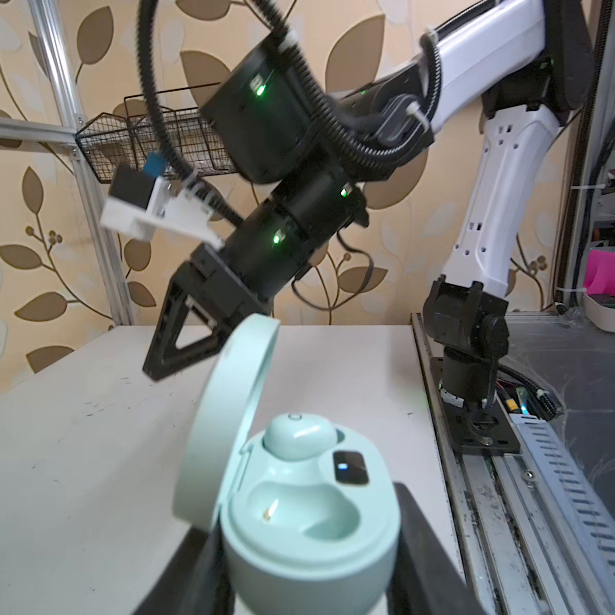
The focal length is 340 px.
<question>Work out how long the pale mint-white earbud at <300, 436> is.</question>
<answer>20 mm.</answer>
